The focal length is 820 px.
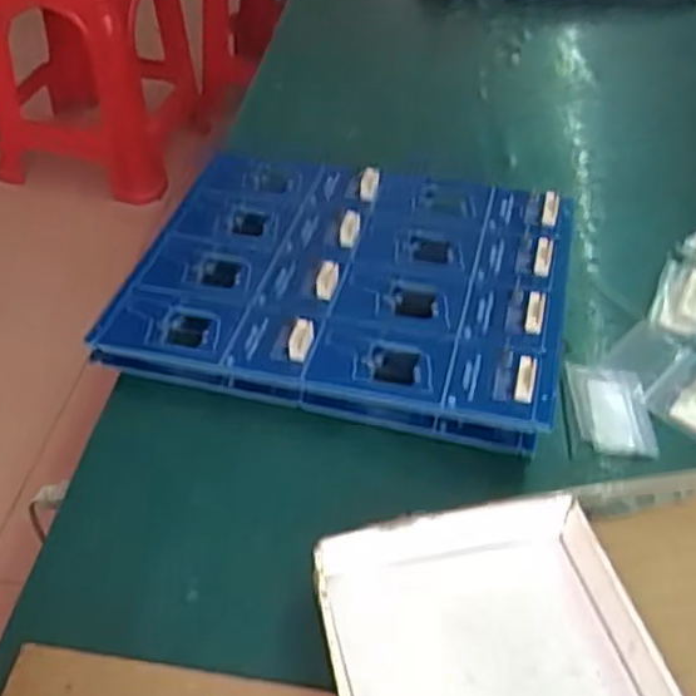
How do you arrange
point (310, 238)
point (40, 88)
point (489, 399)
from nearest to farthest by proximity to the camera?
1. point (489, 399)
2. point (310, 238)
3. point (40, 88)

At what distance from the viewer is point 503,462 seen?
1.065 ft

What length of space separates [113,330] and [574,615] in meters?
0.21

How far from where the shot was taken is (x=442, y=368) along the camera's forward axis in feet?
1.08

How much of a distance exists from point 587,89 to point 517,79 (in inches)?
1.86

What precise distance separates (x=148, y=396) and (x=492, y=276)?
161mm

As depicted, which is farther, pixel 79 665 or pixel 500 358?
pixel 500 358

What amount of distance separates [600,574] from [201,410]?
0.17 m

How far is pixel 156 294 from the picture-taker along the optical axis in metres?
0.36

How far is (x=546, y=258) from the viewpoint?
37.7cm

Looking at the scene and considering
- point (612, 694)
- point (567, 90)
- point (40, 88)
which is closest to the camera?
point (612, 694)

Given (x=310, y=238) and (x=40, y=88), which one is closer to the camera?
(x=310, y=238)

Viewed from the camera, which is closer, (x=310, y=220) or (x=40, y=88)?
(x=310, y=220)

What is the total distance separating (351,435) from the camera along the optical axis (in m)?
0.33

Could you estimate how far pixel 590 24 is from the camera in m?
0.63

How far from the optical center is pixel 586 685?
9.95 inches

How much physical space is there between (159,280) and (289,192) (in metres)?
0.09

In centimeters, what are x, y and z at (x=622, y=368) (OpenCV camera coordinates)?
(11.8, 0.9, 35.9)

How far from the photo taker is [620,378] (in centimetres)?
35.4

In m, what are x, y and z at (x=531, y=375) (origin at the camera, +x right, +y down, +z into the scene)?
(0.069, 0.011, 0.315)

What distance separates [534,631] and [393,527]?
56 mm

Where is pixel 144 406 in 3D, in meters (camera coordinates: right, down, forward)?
(-0.086, 0.025, 0.341)

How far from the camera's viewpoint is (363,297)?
363 millimetres
